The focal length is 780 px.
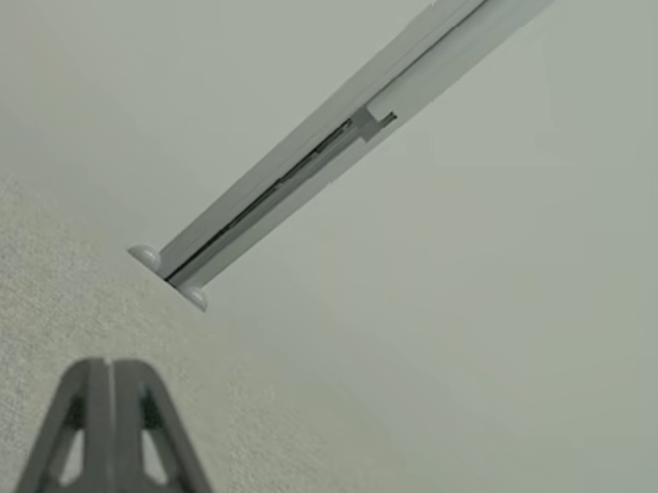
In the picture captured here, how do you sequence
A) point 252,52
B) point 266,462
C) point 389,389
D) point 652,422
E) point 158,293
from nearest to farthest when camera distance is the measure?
point 266,462
point 158,293
point 252,52
point 389,389
point 652,422

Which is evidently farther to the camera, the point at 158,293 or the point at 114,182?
the point at 114,182

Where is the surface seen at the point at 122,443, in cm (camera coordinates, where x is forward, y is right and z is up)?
(8.4, -2.3, -2.2)

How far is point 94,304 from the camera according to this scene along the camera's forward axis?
367 mm

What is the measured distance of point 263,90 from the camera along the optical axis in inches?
29.75

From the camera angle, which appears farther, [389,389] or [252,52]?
[389,389]

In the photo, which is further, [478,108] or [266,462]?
[478,108]

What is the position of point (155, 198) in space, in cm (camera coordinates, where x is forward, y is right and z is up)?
(78.6, -17.4, 5.1)

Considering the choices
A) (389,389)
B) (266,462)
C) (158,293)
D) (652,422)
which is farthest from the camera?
(652,422)

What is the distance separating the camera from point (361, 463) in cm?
51.9

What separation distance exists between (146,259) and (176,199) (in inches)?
2.80

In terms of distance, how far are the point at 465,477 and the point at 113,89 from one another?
2.191ft

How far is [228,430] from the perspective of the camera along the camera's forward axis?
1.278 feet

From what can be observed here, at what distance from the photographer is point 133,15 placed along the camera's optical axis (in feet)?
2.278

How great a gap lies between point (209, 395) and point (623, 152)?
0.588 metres

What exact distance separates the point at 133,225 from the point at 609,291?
0.520 meters

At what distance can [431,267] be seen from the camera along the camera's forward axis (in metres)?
0.879

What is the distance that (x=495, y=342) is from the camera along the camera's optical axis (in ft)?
3.084

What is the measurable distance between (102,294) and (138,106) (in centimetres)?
39.1

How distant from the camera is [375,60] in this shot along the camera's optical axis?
76.2 cm

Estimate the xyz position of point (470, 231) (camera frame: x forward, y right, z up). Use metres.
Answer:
(0.863, 0.141, 0.013)

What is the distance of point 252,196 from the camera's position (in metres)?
0.807

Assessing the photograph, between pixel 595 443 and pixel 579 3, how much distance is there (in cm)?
54.4
